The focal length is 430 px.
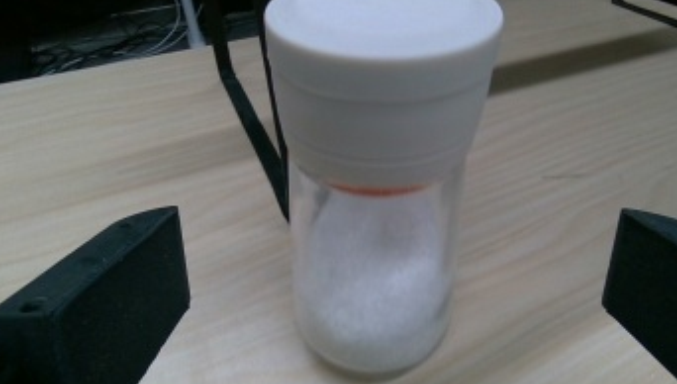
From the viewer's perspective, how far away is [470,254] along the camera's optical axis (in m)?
0.190

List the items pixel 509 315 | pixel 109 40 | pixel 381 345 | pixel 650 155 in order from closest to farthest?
pixel 381 345 → pixel 509 315 → pixel 650 155 → pixel 109 40

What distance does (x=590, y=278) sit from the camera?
179mm

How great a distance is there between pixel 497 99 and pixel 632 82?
0.371ft

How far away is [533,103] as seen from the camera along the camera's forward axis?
29.0 centimetres

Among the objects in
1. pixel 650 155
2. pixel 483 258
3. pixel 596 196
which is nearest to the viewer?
pixel 483 258

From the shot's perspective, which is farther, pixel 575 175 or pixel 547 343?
pixel 575 175

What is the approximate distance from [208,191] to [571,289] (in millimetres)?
177

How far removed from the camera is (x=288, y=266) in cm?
18.8

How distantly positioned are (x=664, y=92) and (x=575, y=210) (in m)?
0.169

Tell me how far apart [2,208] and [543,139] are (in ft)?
0.973

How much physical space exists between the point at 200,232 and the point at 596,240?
0.185 meters

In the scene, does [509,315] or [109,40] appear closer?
[509,315]

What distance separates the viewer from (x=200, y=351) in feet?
0.521

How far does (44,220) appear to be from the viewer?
21.1 cm

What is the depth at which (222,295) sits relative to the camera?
177 mm

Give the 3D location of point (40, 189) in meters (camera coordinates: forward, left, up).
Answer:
(0.229, 0.155, 0.001)

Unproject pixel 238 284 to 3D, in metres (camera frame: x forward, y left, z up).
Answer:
(0.181, 0.042, -0.039)

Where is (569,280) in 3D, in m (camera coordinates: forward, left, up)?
(0.178, -0.098, -0.038)

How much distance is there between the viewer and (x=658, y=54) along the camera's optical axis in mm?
349

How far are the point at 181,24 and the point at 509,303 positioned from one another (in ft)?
6.845

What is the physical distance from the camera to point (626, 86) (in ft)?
1.010

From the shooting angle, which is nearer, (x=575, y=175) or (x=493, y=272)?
(x=493, y=272)
